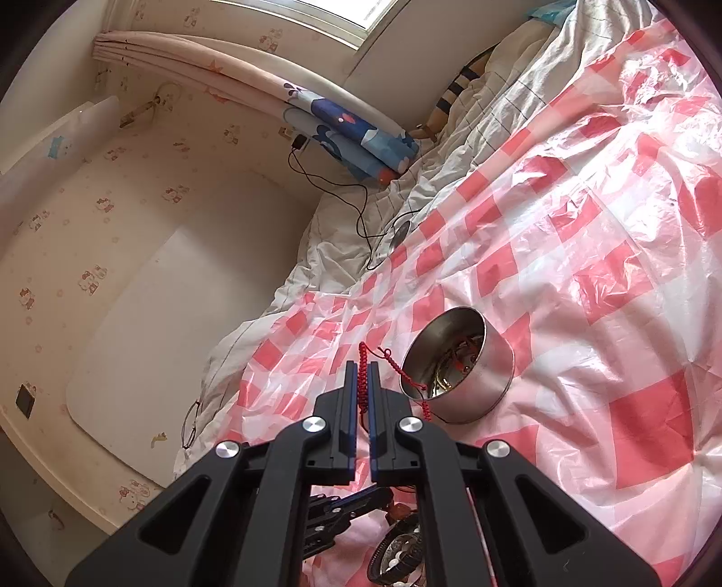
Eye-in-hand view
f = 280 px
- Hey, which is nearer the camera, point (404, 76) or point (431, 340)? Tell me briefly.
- Point (431, 340), I think.
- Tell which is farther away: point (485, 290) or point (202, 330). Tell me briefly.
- Point (202, 330).
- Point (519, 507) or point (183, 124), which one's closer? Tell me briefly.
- Point (519, 507) is the nearer one.
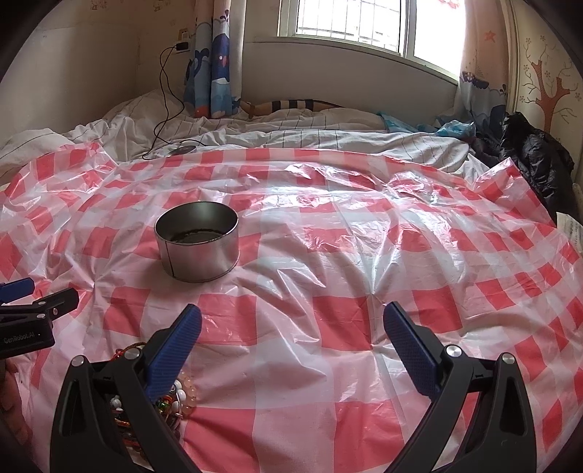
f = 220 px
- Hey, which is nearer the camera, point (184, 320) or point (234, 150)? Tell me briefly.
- Point (184, 320), I think.
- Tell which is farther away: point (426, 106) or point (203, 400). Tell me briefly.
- Point (426, 106).
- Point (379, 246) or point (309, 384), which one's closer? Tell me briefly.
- Point (309, 384) is the nearer one.
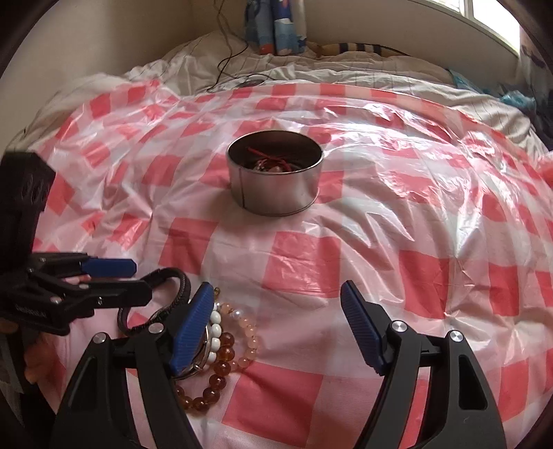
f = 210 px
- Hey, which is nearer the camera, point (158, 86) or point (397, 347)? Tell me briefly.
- Point (397, 347), I think.
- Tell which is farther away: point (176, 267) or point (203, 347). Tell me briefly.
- Point (176, 267).
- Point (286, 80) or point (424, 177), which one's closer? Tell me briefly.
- Point (424, 177) is the nearer one.
